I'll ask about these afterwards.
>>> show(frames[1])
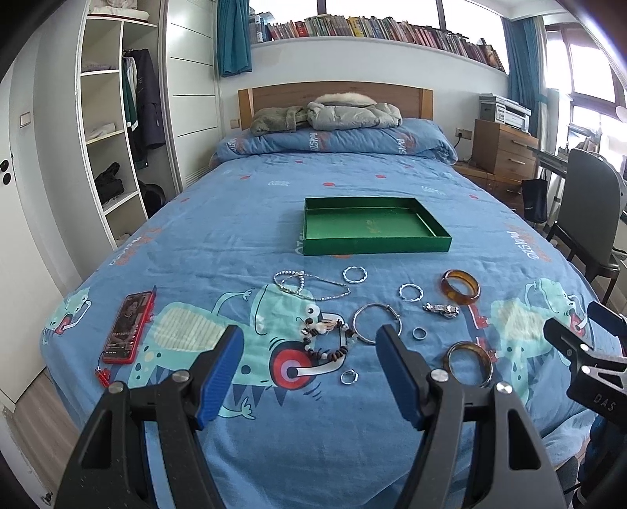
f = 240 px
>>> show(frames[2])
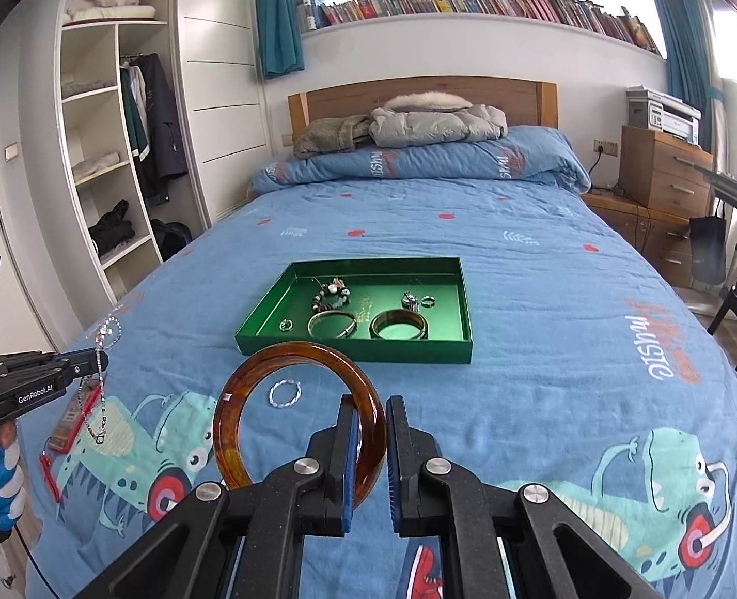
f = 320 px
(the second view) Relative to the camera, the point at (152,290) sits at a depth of 67.1 cm.
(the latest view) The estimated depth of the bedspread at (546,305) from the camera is 43.2 cm.
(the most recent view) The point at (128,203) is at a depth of 112.0 cm.
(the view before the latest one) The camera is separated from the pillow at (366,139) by 128.0 cm.
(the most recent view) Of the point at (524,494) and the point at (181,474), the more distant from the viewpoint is the point at (181,474).
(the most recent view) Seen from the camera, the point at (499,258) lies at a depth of 58.2 cm.
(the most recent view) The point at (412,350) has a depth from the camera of 35.1 cm.
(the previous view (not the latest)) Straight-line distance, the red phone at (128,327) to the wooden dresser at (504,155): 224.0 cm.
